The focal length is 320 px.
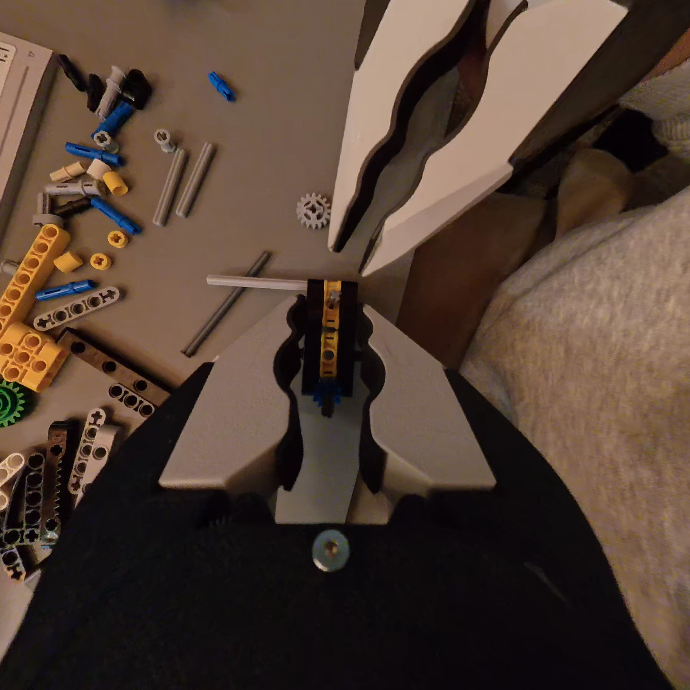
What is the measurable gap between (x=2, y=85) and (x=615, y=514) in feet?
1.042

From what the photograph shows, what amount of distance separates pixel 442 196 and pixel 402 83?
0.040m

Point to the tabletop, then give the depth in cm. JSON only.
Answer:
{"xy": [245, 41], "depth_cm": 15.7}

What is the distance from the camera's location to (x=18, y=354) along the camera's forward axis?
0.137m

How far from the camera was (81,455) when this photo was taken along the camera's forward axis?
14.3cm

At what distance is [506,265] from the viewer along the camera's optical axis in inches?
7.49

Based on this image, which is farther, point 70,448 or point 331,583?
point 70,448

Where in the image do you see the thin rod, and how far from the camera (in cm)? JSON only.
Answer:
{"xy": [253, 282], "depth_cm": 15.0}

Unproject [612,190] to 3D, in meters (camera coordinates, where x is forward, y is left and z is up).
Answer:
(0.210, -0.177, 0.103)

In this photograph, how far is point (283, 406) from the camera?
81mm

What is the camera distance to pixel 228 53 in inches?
6.14

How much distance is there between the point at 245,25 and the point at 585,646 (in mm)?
250

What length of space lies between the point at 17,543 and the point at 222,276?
0.477 feet

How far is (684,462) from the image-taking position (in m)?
0.113

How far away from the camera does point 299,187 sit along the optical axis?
0.161 m

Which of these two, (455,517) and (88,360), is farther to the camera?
(88,360)

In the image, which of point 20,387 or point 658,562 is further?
point 20,387

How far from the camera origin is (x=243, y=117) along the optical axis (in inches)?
6.18

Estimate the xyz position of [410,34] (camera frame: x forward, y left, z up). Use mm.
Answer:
(100, -21, 102)
